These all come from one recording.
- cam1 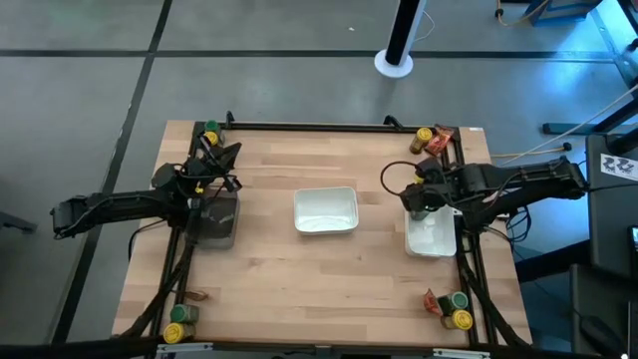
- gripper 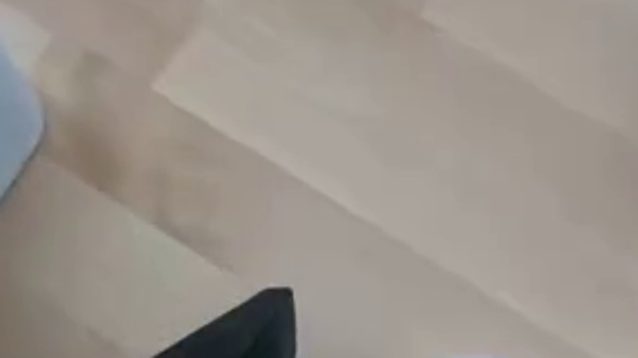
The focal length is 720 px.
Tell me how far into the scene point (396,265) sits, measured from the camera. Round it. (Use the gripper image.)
It's about 30 centimetres away.
